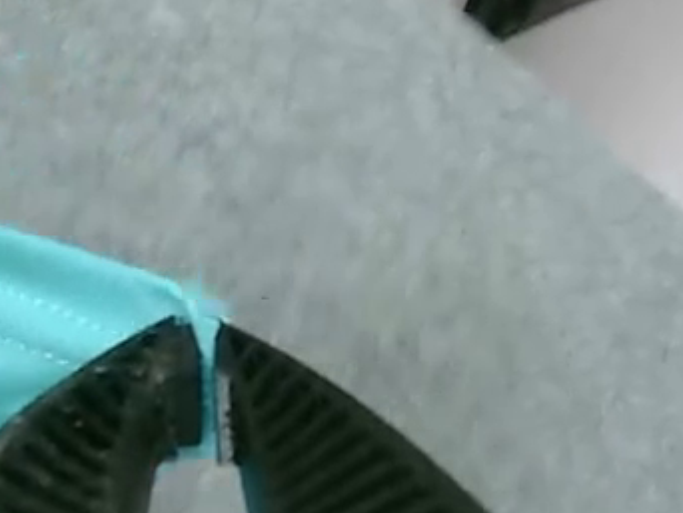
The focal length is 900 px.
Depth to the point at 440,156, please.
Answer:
44.2 cm.
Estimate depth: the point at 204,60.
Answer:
38.4 cm.
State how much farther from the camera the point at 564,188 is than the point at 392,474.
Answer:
37.8 cm.
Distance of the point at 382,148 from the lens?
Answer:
42.6 cm.
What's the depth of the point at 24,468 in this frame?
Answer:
9.7 cm.
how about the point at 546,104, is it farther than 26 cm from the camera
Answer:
Yes.
